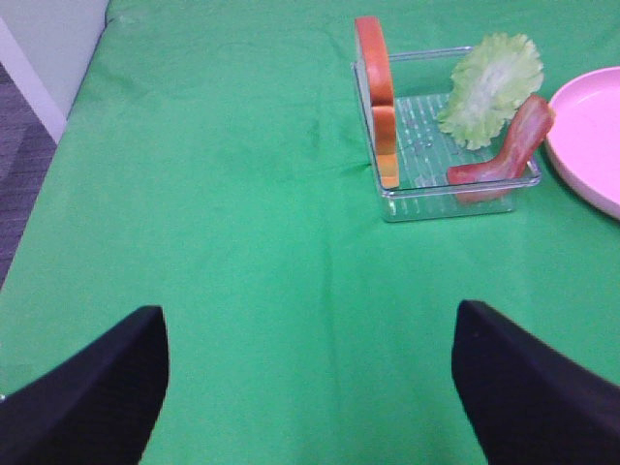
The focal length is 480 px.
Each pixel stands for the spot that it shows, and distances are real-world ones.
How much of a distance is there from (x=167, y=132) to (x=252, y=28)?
213 millimetres

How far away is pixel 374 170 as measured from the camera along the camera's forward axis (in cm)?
41.5

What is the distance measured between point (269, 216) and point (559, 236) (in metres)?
0.254

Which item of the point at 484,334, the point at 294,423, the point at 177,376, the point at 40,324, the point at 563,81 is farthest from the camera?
the point at 563,81

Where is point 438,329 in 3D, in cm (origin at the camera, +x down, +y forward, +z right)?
(9.1, 36.8, 10.0)

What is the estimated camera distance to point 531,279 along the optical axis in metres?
0.390

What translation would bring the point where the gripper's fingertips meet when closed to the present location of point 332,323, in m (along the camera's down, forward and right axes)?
(0.056, 0.256, 0.019)

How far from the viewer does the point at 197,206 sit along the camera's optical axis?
0.458 meters

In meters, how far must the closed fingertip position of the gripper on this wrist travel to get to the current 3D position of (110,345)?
0.047

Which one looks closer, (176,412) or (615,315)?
(176,412)

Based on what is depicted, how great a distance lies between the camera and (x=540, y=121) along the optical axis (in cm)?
39.3

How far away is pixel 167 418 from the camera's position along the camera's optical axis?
0.342 metres

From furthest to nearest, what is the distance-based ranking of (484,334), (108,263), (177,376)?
(108,263)
(177,376)
(484,334)

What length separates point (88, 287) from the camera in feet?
1.348

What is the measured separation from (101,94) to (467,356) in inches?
22.35

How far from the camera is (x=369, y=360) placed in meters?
0.357

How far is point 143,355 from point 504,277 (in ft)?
1.146

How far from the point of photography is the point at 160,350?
115 mm

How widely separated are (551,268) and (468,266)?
66 millimetres

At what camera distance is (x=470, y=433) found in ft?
1.062

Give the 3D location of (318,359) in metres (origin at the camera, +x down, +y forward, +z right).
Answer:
(0.112, 0.360, 0.008)

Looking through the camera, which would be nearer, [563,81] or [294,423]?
[294,423]

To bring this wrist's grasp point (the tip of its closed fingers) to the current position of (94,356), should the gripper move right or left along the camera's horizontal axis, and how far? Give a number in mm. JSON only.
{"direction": "left", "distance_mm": 40}

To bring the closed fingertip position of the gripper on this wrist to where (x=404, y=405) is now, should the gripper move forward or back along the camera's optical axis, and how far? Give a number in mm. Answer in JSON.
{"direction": "forward", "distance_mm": 216}

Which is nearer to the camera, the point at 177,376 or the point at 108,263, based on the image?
the point at 177,376

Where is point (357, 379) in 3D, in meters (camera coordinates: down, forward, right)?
(0.122, 0.349, 0.036)
